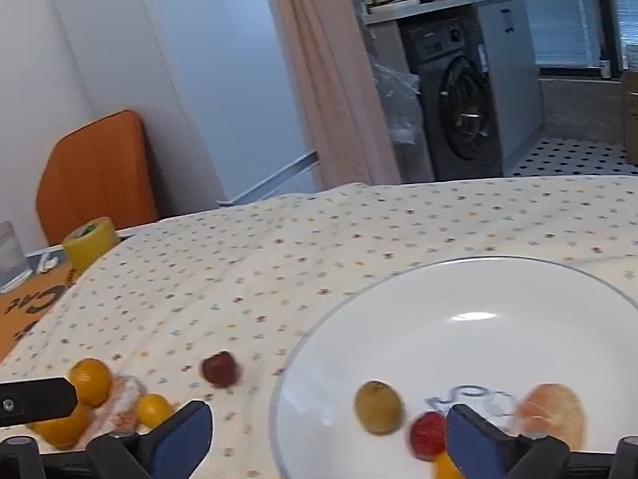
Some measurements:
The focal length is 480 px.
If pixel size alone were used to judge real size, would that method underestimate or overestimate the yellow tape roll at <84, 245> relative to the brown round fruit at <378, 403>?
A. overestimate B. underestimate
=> B
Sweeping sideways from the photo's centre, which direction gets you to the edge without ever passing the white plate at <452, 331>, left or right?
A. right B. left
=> B
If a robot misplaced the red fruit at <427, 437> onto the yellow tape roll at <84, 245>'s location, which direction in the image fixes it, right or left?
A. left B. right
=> B
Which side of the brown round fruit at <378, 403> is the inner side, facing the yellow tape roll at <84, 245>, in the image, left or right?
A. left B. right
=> A
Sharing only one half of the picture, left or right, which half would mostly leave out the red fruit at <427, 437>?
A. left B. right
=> A
